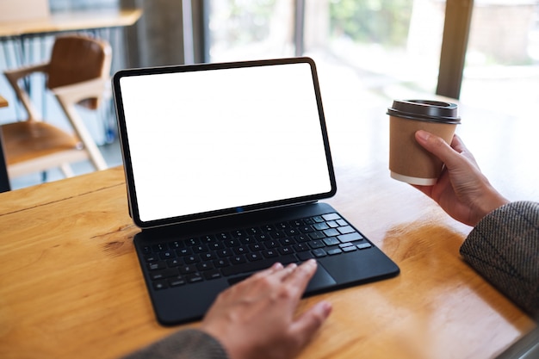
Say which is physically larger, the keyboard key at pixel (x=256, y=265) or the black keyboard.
the black keyboard
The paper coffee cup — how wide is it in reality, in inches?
3.2 in
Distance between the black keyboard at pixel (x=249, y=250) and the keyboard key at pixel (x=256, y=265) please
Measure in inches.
1.3 in
